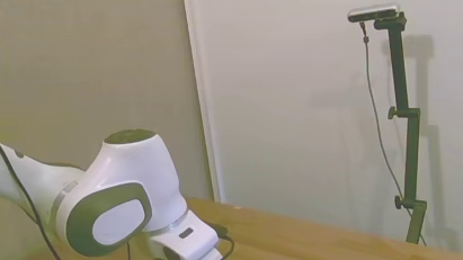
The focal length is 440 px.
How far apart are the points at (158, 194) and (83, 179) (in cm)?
9.6
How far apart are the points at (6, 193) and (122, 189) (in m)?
0.158
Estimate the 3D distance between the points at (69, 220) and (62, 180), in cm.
8.0
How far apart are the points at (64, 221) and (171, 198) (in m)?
0.143
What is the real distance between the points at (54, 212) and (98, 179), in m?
0.067
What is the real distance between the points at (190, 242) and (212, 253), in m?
0.037
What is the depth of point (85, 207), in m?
0.519
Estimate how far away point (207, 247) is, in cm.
59.9
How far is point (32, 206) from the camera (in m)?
0.592
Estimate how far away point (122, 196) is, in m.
0.539
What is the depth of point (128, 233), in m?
0.550
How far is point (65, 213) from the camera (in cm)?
52.3
